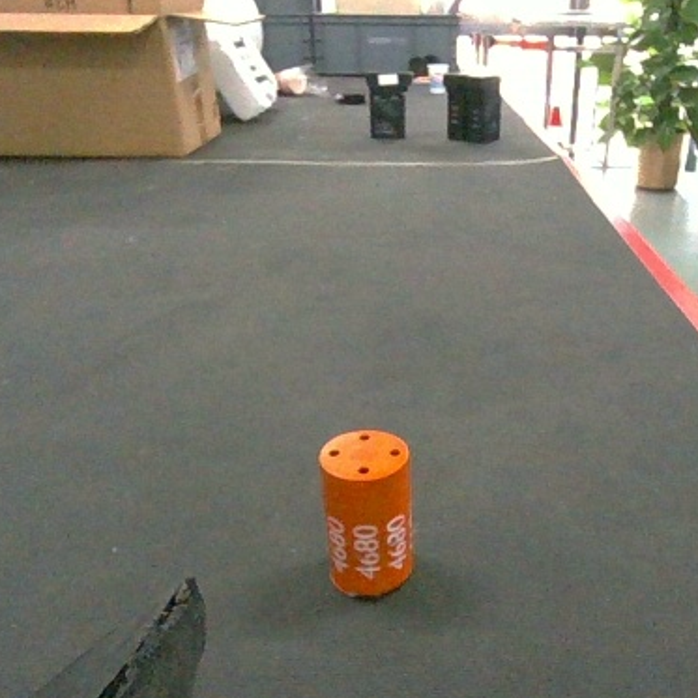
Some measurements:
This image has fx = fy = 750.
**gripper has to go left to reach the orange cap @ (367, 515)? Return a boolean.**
true

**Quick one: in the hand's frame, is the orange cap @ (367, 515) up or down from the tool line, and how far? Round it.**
down by 0.16 metres

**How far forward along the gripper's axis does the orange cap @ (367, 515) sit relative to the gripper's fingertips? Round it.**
0.22 metres

